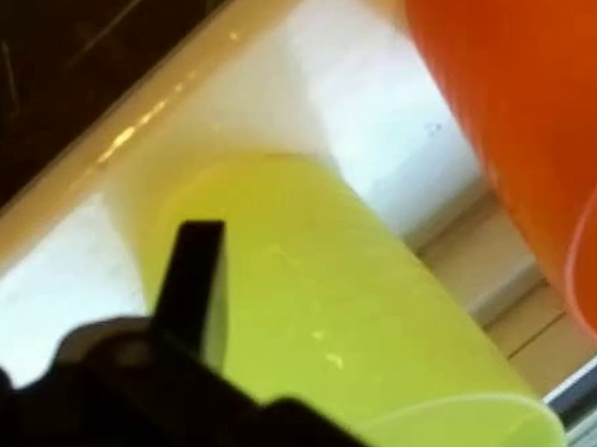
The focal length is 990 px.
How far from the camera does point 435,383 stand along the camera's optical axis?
0.568ft

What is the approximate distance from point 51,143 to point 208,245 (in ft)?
0.48

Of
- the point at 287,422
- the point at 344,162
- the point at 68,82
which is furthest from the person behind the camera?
the point at 68,82

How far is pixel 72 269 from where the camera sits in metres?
0.23

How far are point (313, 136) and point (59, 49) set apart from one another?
0.11 meters

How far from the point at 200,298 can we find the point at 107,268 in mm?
112

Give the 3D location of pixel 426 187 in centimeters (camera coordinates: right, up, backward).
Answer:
(3.4, 1.0, -26.1)

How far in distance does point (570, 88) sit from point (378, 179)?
0.313ft

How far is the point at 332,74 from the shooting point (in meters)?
0.23

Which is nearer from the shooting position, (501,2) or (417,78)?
(501,2)

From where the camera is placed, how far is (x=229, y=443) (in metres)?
0.09

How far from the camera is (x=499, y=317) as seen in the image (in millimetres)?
273

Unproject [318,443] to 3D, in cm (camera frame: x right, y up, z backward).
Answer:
(0.2, -2.0, -9.3)

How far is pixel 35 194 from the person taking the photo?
230 mm

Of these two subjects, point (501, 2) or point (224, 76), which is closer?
point (501, 2)

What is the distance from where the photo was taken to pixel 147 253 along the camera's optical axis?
9.43 inches

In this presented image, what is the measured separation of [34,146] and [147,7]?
51 millimetres

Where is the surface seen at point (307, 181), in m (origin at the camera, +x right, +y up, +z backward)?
(0.002, 0.010, -0.226)

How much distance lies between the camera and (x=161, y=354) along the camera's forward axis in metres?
0.12

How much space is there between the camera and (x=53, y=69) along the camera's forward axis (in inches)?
11.78

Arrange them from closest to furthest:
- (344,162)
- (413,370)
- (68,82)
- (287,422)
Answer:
(287,422) → (413,370) → (344,162) → (68,82)

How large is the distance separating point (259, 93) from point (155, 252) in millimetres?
47

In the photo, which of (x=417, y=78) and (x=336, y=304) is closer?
(x=336, y=304)
